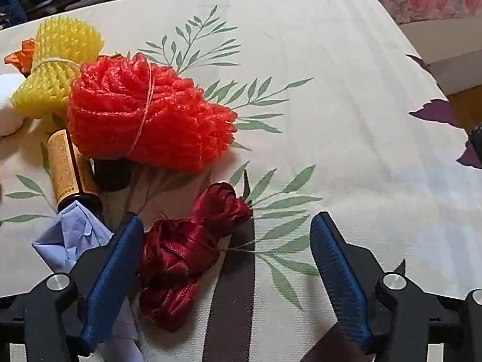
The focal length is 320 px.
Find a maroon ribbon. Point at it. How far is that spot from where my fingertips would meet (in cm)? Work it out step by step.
Where the fingertips would meet: pixel (231, 227), depth: about 12.9 cm
Maroon ribbon: pixel (185, 250), depth: about 11.8 cm
Ahead = object depth - fingertip depth = 11.8 - 12.9 = -1.1 cm
Right of the fingertips: about -1.7 cm
Down from the fingertips: about 0.7 cm
Distance = sqrt(ahead^2 + right^2 + down^2) = sqrt((-1.1)^2 + (-1.7)^2 + 0.7^2) = 2.1 cm
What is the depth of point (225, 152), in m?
0.174
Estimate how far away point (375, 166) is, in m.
0.161
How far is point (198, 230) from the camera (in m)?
0.125
